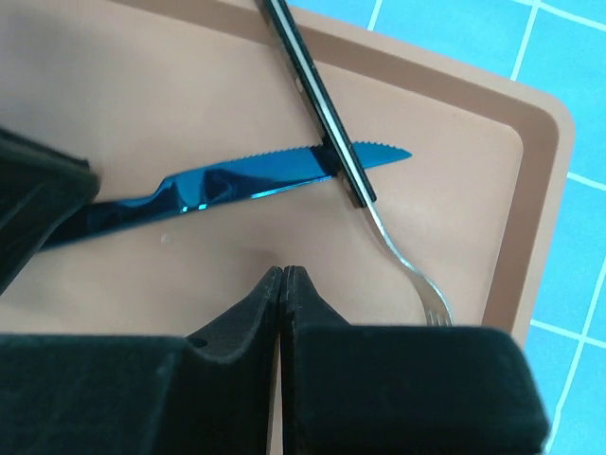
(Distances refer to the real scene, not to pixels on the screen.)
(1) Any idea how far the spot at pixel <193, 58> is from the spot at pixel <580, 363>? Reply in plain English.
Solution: 258 millimeters or so.
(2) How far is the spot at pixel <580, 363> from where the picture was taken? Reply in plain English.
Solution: It's about 201 millimeters away.
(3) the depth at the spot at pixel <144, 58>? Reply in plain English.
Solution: Maybe 178 millimeters.
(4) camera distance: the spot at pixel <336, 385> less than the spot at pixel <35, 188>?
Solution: yes
